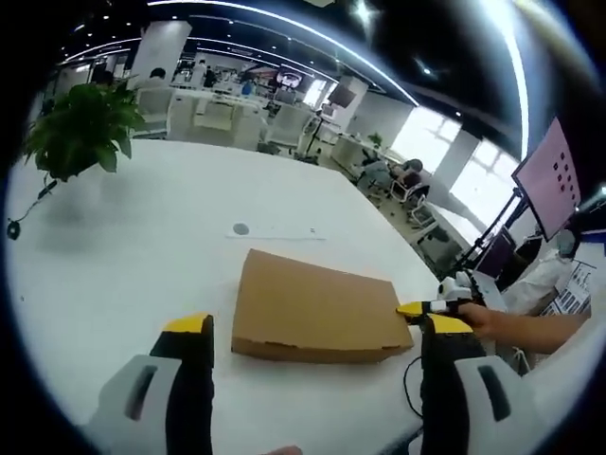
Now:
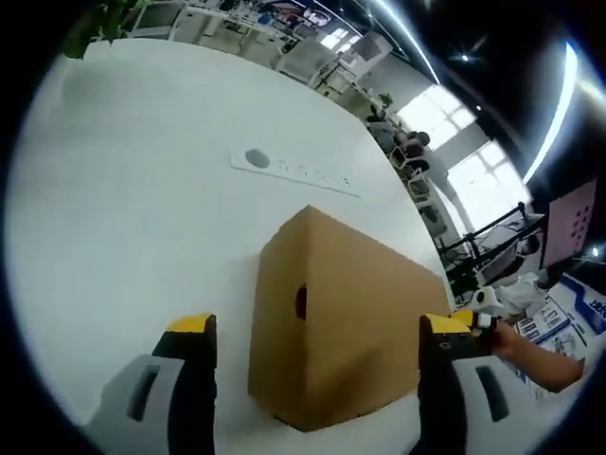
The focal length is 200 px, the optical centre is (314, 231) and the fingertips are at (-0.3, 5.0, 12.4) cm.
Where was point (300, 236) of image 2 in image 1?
[251, 270]
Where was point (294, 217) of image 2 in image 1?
[247, 259]
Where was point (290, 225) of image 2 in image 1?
[245, 265]
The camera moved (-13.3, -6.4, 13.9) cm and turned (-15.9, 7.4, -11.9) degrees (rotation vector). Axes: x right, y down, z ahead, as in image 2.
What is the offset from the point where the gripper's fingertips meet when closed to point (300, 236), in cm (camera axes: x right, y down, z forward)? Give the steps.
Match in image 1: (251, 270)
Lens distortion: too large to triangulate
Depth ≈ 14.5 cm
Right of the camera = (x - centre x) * depth / focal length = (300 - 314) * 14.5 / 200 = -1.0 cm
Down from the camera = (y - centre y) * depth / focal length = (236 - 231) * 14.5 / 200 = 0.4 cm
Offset = (right, down, depth) - fingertips = (-1.0, 0.4, 14.5) - (-0.3, 5.0, 12.4) = (-0.7, -4.6, 2.1) cm
Between the fingers? no
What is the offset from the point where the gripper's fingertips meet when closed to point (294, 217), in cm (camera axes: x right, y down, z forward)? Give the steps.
Match in image 1: (247, 259)
Lens distortion: too large to triangulate
Depth ≈ 16.4 cm
Right of the camera = (x - centre x) * depth / focal length = (294 - 314) * 16.4 / 200 = -1.6 cm
Down from the camera = (y - centre y) * depth / focal length = (217 - 231) * 16.4 / 200 = -1.1 cm
Offset = (right, down, depth) - fingertips = (-1.6, -1.1, 16.4) - (-0.3, 5.0, 12.4) = (-1.3, -6.1, 4.0) cm
Between the fingers? no
